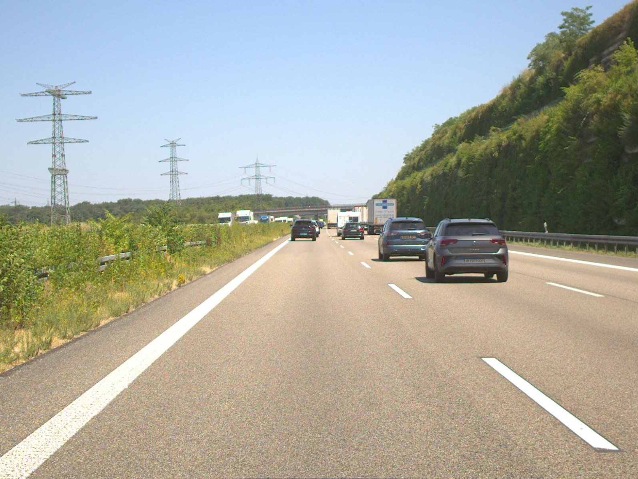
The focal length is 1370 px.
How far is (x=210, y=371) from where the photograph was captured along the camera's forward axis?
1369cm

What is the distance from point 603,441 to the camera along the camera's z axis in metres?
9.41

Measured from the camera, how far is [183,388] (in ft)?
40.4

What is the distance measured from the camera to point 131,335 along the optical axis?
17818 mm

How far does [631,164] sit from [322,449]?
66.3 m

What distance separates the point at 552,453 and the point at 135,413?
136 inches

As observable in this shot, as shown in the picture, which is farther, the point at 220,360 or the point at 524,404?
the point at 220,360

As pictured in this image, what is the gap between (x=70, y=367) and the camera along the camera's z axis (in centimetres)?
1406

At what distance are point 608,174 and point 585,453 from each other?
69817 millimetres

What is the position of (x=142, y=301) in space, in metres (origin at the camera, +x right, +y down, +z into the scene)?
(-2.97, 1.04, 23.01)

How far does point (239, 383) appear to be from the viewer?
41.8ft

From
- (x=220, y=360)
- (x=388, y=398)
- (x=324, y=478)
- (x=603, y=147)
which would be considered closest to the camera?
(x=324, y=478)

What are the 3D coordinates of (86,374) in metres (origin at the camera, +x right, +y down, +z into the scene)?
(-2.29, 1.32, 13.49)

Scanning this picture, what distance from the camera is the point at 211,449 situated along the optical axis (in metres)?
9.07

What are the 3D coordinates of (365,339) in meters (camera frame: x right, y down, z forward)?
(0.60, 1.26, 17.46)

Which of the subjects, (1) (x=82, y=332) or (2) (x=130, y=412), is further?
(1) (x=82, y=332)

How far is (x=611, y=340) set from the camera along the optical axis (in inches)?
671

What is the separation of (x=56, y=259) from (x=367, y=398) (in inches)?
480

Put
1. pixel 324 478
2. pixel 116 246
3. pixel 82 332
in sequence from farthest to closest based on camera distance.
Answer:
pixel 116 246
pixel 82 332
pixel 324 478

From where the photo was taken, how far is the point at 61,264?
2417 cm

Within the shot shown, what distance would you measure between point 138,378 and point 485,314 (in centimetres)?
964

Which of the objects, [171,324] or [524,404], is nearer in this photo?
[524,404]

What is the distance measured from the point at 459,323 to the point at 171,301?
7.30 m
